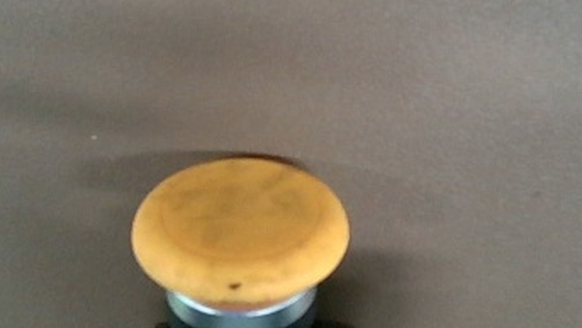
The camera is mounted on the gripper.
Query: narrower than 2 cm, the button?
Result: no
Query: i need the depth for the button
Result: The estimated depth of the button from the camera is 11.3 cm.
